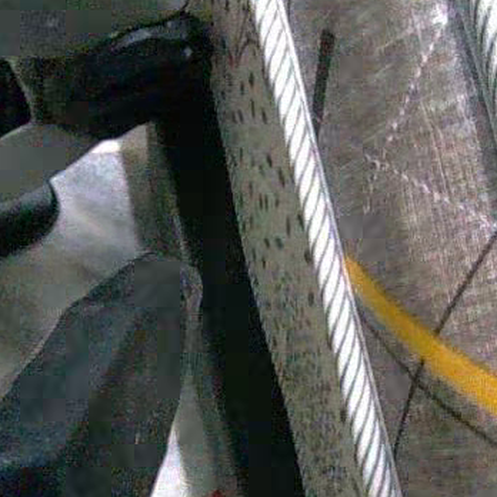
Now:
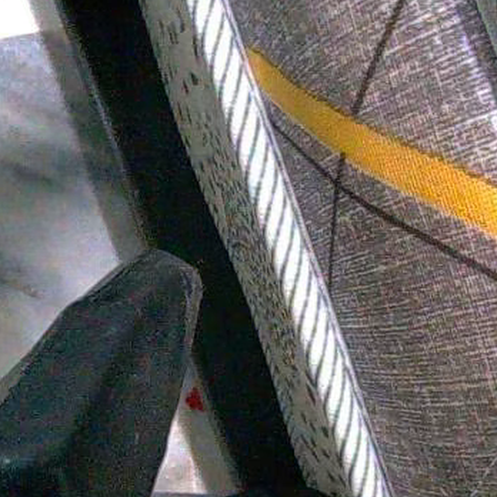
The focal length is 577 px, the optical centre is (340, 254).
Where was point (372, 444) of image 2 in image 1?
out of view
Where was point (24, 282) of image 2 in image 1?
hidden
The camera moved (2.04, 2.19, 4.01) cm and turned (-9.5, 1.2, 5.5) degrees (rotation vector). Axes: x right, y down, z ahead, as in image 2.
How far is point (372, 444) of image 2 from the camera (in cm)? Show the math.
Match in image 1: out of view, so can't triangulate
Depth ≈ 15.1 cm
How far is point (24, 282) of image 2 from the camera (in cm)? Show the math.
Match in image 1: hidden, so can't triangulate
Depth ≈ 50.6 cm
